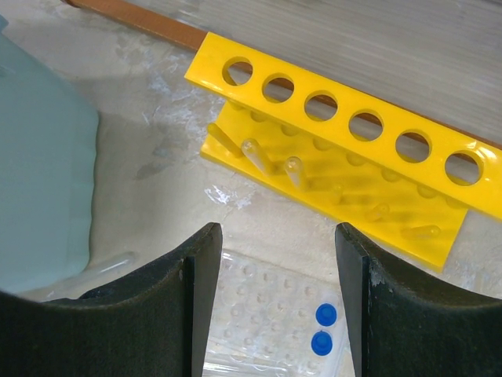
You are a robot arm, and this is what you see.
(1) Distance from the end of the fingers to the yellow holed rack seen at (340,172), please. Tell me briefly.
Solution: Something like 15.1cm.
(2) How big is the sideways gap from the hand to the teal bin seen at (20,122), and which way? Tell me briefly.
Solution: My estimate is 17.9cm to the left.
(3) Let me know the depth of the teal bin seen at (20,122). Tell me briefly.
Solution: Its depth is about 23.1cm.
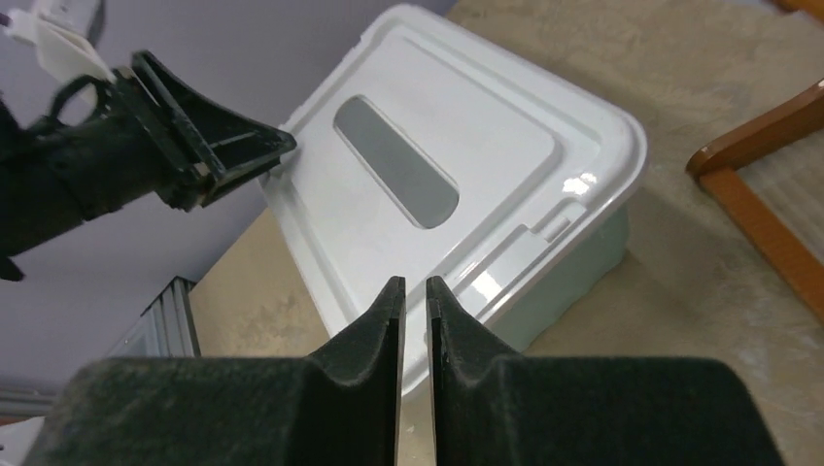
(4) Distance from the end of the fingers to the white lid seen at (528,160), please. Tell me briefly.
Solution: Something like 11.6cm.
